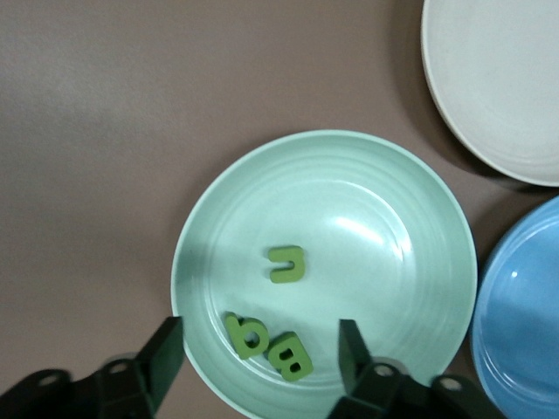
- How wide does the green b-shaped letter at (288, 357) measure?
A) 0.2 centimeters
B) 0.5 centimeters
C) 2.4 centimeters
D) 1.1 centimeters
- C)
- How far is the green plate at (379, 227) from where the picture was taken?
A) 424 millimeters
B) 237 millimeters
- B)
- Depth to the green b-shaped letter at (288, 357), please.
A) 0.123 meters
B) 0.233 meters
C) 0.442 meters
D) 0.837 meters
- B)
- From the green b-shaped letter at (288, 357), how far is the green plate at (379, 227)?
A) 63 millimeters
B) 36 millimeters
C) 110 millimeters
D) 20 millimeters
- C)
